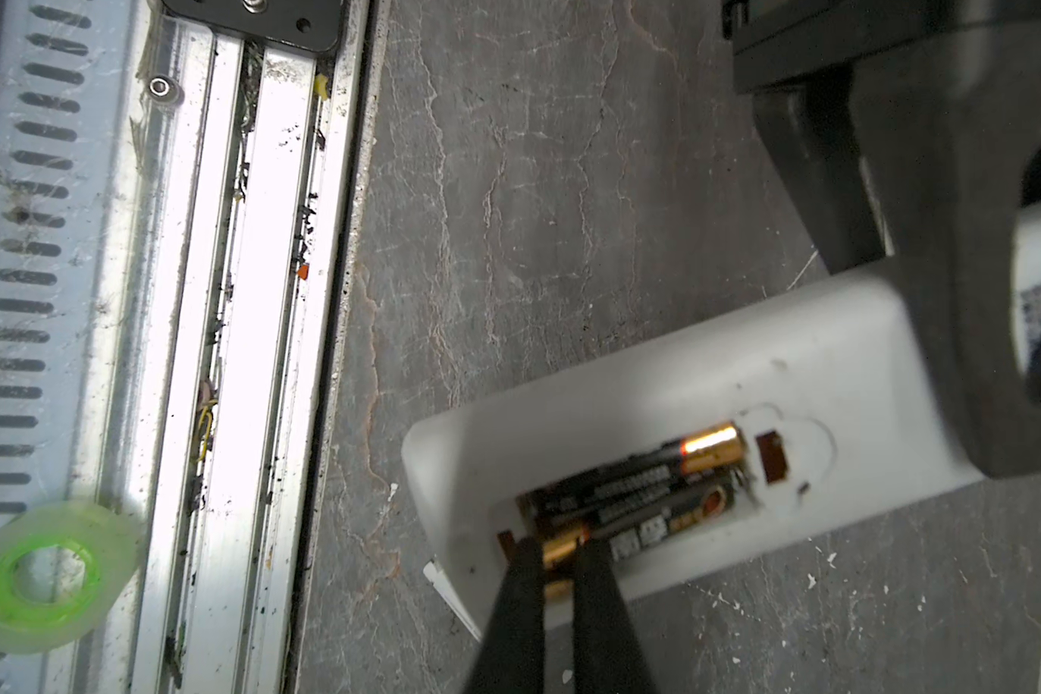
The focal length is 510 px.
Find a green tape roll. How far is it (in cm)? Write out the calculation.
Position in the image: (14, 624)
Edge pixels: (12, 520), (87, 632)
Size in the image = sqrt((87 - 12)^2 + (632 - 520)^2) = 135 px
Actual size ≈ 5.1 cm
Depth = focal length * actual size / size in the image = 510 * 5.1 / 135 = 19.3 cm
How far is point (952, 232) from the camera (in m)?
0.08
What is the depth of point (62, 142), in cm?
20.7
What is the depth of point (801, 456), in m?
0.10
